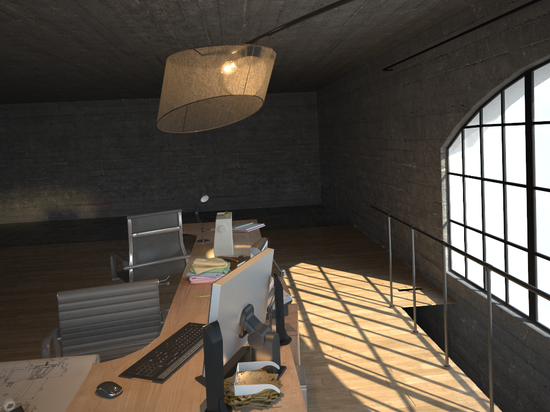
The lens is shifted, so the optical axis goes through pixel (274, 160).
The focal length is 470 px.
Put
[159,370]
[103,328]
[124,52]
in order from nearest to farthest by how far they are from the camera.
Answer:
[159,370] → [103,328] → [124,52]

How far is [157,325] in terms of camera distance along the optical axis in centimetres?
248

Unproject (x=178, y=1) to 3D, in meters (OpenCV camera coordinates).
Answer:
(-0.66, -1.08, 3.22)

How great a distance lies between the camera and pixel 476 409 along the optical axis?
264cm

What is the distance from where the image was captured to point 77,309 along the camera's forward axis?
2.34 metres

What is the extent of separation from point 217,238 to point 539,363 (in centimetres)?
229

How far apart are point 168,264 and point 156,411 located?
7.71 ft

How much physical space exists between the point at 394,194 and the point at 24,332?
13.6ft

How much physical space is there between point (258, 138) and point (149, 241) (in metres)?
7.15

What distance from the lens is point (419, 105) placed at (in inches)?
192

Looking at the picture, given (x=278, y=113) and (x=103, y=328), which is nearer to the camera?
(x=103, y=328)

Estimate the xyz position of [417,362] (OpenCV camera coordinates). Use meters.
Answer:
(0.96, 1.37, 3.19)

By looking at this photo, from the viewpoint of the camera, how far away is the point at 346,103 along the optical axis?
7987mm

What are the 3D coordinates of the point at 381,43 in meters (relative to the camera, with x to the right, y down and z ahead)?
(1.16, -1.27, 5.15)

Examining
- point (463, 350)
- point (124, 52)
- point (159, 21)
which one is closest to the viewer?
point (159, 21)

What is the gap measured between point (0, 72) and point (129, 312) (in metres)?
4.80

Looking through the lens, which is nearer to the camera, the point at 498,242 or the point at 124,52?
the point at 124,52

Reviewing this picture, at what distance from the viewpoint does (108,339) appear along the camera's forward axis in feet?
7.94

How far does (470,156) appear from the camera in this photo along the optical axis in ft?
80.9

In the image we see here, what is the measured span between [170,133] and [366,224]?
208 inches

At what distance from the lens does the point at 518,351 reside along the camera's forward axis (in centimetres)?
333

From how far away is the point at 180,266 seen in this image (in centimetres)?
383

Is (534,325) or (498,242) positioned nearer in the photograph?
(534,325)
